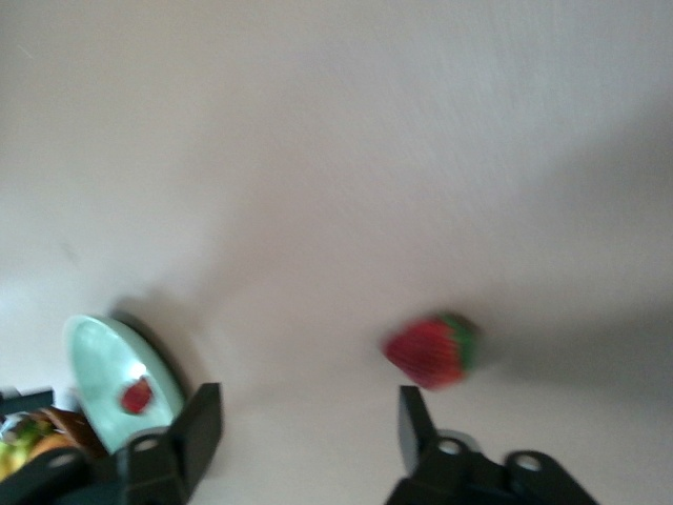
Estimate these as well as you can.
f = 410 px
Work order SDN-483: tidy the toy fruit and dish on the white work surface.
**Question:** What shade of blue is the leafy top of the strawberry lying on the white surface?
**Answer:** Not blue; it is green.

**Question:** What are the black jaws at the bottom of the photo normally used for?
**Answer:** Gripping and picking up objects

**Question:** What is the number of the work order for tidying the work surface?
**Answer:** The work order number is SDN-483.

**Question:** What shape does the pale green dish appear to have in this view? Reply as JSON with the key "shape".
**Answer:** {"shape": "oval"}

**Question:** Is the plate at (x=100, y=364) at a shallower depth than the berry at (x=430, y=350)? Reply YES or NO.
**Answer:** NO.

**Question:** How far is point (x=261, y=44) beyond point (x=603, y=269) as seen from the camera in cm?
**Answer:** 6.2

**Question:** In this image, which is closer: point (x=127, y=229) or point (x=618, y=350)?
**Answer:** point (x=618, y=350)

